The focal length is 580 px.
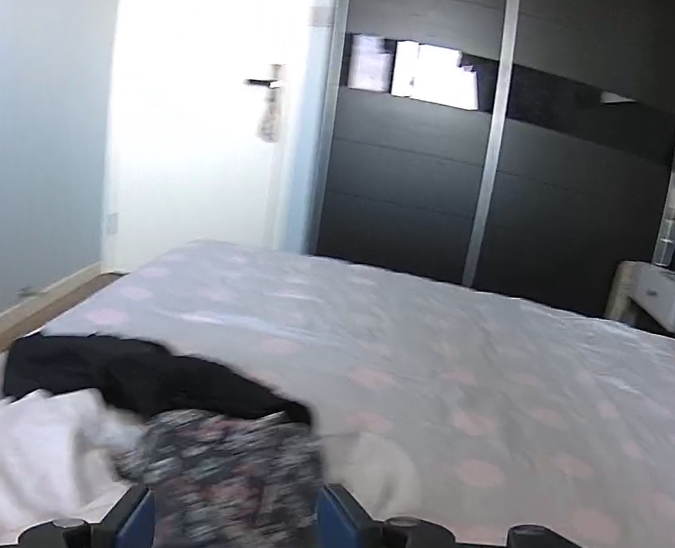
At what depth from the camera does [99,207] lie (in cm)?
242.8

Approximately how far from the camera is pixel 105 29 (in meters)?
2.193

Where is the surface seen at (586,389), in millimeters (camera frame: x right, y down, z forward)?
(511, 212, 1082)

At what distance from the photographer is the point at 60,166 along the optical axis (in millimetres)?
2059

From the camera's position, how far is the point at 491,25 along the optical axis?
7.524 feet

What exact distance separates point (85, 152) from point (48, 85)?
1.340 ft

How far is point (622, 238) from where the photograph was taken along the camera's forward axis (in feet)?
8.072

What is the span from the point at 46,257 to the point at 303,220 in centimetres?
108.4

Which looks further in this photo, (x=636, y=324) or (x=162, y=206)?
(x=162, y=206)

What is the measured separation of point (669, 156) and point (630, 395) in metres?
1.763

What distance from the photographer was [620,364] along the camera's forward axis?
4.204ft

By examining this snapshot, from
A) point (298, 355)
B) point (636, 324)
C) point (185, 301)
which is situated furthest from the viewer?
point (636, 324)

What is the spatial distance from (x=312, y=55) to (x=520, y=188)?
104.6 cm

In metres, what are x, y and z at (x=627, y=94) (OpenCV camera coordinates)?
(1.332, -0.849, 2.313)

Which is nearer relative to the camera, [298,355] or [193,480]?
[193,480]

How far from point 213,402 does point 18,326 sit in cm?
165.3

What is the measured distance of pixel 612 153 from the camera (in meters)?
2.382

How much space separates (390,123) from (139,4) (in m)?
1.230

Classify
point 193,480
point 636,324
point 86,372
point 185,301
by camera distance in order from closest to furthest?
point 193,480
point 86,372
point 185,301
point 636,324

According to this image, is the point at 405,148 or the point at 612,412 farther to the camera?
the point at 405,148

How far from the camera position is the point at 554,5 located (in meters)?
2.245

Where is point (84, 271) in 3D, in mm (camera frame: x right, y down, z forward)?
(-1113, -34, 2405)

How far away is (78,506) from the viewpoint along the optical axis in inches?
14.66
